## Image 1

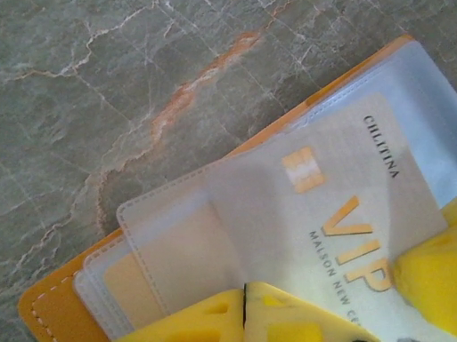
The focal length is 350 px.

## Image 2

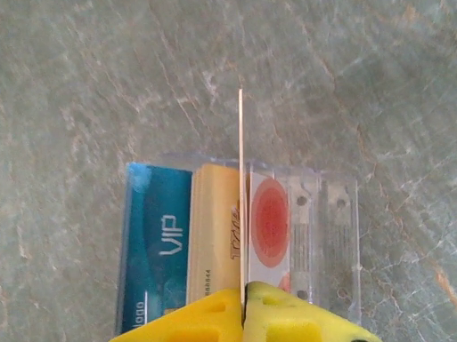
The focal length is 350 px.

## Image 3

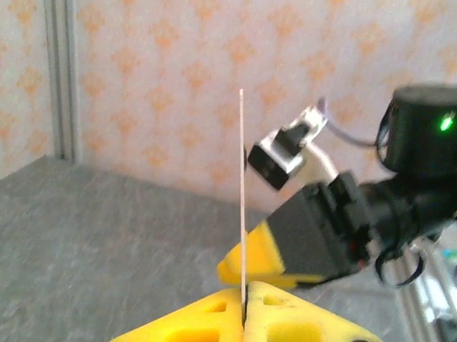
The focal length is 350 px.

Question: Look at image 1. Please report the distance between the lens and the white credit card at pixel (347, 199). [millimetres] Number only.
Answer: 97

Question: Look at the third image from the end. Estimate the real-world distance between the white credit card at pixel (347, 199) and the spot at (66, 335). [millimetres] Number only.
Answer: 82

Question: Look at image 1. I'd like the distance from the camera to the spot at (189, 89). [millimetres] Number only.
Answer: 114

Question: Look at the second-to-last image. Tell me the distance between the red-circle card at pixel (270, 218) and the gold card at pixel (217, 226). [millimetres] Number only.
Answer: 38

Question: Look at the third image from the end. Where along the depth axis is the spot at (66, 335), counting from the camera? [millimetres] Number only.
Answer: 89

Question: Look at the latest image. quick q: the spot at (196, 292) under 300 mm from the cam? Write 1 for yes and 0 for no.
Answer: 0

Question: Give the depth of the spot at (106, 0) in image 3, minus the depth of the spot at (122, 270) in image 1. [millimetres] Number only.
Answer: 553

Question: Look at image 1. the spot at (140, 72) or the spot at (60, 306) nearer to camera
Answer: spot at (60, 306)

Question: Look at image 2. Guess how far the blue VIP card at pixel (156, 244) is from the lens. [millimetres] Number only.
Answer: 182

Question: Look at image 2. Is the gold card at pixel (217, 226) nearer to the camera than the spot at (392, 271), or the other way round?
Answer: gold card at pixel (217, 226)

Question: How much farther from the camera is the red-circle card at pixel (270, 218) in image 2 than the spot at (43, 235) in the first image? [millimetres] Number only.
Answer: 116

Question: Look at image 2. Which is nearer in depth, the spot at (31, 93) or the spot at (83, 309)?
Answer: spot at (83, 309)

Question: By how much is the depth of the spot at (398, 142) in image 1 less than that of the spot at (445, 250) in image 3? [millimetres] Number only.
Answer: 543

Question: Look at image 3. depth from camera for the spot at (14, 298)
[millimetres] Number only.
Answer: 428

